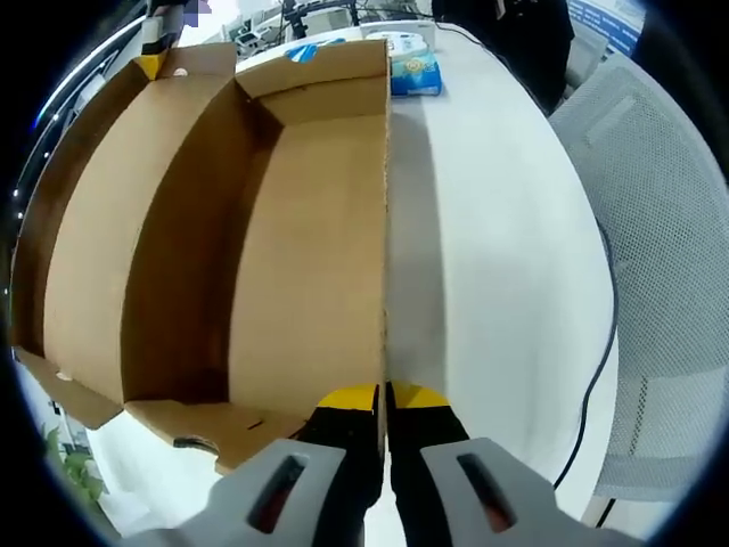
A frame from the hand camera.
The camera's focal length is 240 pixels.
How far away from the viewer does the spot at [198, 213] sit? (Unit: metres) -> 0.149 metres or so.
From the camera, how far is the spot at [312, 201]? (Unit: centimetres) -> The spot at [312, 201] sits about 18.6 centimetres away.
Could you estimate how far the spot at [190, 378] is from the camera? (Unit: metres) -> I'd say 0.129 metres.
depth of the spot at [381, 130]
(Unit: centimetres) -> It's about 19.6 centimetres away.
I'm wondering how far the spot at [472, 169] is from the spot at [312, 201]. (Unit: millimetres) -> I'd say 137 millimetres.
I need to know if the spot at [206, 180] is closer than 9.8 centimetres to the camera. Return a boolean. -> false
